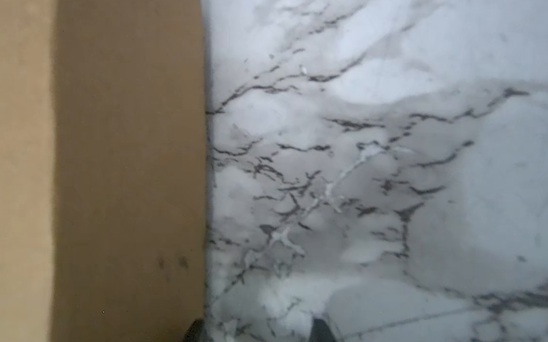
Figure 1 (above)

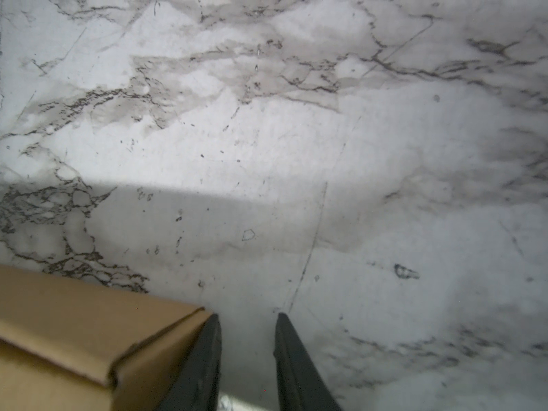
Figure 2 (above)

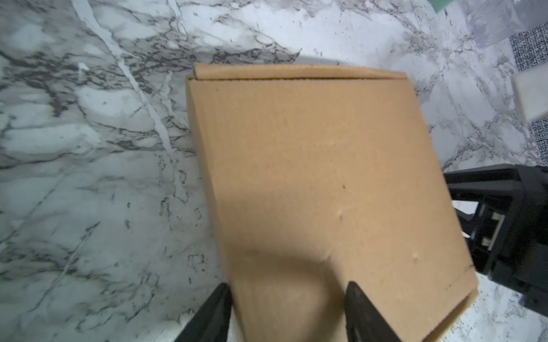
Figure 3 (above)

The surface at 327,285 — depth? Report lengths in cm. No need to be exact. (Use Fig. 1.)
10 centimeters

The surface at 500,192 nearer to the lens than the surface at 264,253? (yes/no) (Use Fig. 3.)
No

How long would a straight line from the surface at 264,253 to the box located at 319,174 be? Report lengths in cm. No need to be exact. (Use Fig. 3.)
5 centimeters

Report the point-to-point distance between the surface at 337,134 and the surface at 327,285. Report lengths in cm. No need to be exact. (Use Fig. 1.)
4 centimeters

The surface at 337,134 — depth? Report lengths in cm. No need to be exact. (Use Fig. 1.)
10 centimeters

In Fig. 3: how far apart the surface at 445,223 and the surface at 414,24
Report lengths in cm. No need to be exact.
27 centimeters

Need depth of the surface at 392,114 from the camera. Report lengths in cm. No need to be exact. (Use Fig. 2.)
10 centimeters

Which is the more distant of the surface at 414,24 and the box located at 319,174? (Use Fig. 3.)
The surface at 414,24

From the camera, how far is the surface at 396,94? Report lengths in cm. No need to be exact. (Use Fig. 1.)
9 centimeters

